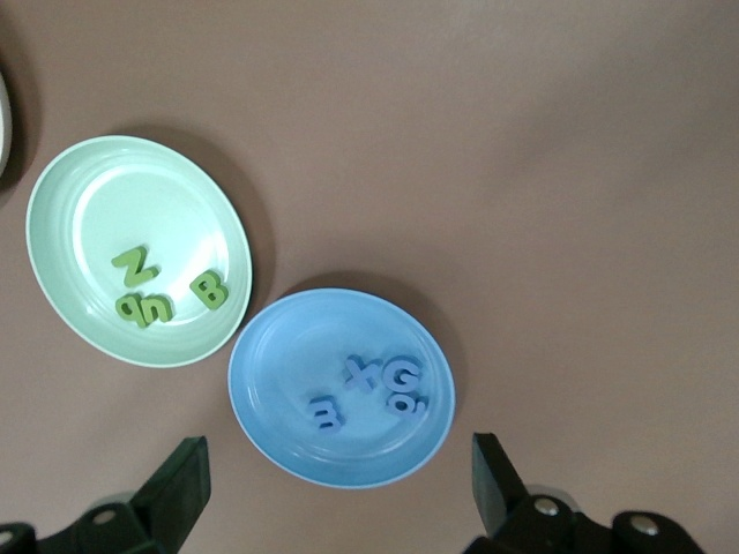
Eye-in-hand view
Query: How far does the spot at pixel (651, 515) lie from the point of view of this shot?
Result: 9.7cm
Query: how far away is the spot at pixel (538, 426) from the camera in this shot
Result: 40.2cm
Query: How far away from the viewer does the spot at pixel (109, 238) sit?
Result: 38.8cm
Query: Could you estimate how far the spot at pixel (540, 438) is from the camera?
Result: 40.5cm
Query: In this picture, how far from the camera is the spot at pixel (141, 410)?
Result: 45.4cm
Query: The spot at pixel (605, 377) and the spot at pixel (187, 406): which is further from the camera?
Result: the spot at pixel (187, 406)
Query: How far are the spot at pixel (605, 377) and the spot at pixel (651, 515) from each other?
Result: 31.6cm
